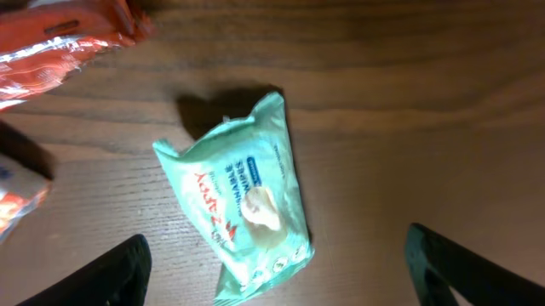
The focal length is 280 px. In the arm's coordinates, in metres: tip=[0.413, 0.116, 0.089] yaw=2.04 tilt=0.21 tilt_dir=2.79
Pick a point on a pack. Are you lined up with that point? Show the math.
Pack: pixel (238, 208)
Going straight down, the gripper lands at: (253, 187)
Offset right in the picture: about -0.008 m
Offset up in the picture: about -0.009 m
Picture right, in the arm's axes = (cos(yaw), sin(yaw)) = (cos(2.04), sin(2.04)) = (-0.452, 0.892)
Picture up, in the arm's axes = (-sin(yaw), cos(yaw)) = (-0.892, -0.452)
Move = offset right * picture right + offset up * picture up = -0.008 * (-0.452, 0.892) + (-0.009) * (-0.892, -0.452) = (0.012, -0.003) m
Goal = tip + move = (0.413, 0.116) + (0.012, -0.003) = (0.425, 0.113) m
Distance to move = sqrt(0.012^2 + (-0.003)^2) = 0.012 m
Lined up (within 0.02 m)? 0.012 < 0.02, so yes
